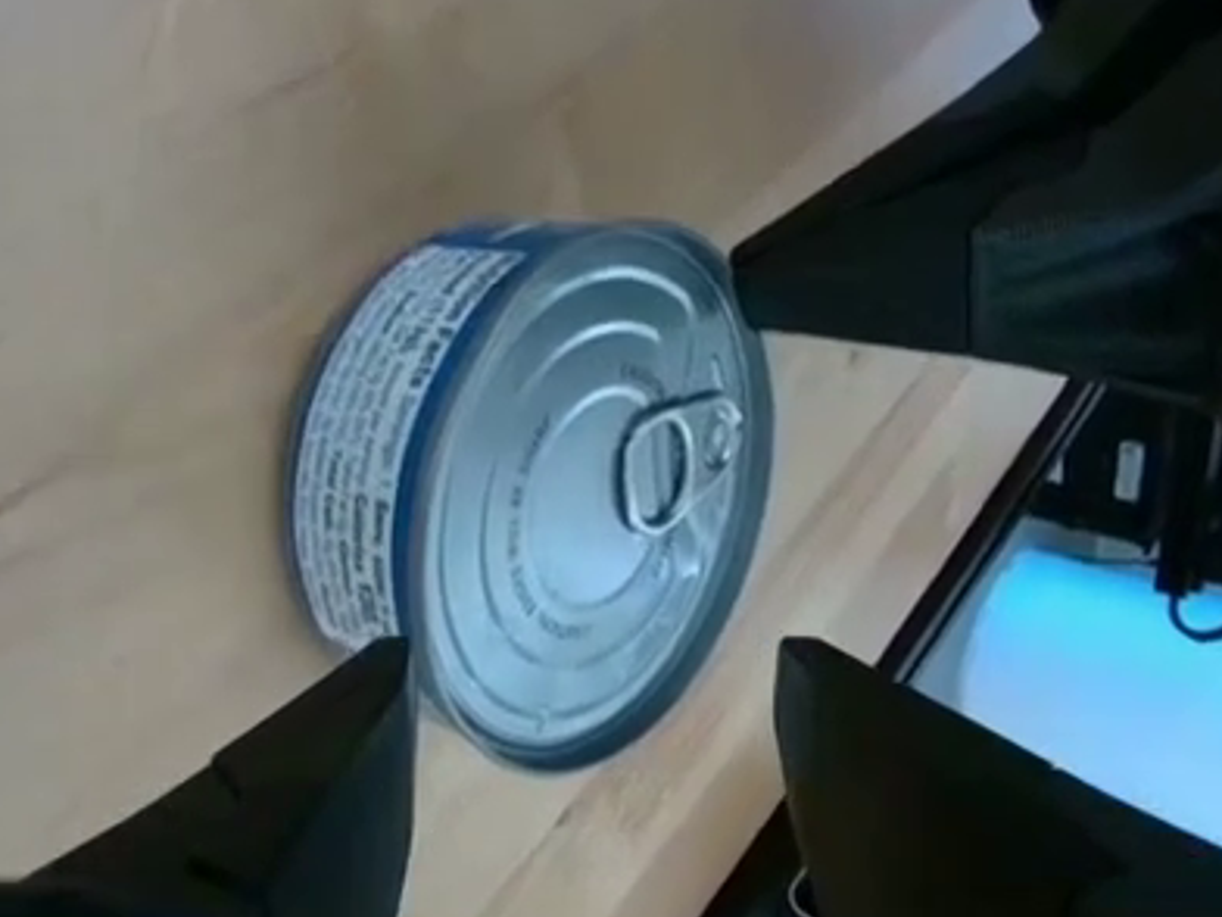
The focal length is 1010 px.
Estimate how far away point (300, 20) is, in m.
0.140
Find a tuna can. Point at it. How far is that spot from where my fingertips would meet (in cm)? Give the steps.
Where the fingertips would meet: at (586, 686), depth ~ 11.0 cm
Tuna can: at (534, 422), depth ~ 14.0 cm
Ahead = object depth - fingertip depth = 14.0 - 11.0 = 3.0 cm
Right of the fingertips ~ -0.4 cm
Down from the fingertips ~ -3.1 cm
Total distance = sqrt(ahead**2 + right**2 + down**2) = sqrt(3.0**2 + (-0.4)**2 + (-3.1)**2) = 4.3 cm
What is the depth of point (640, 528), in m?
0.161
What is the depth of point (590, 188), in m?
0.196
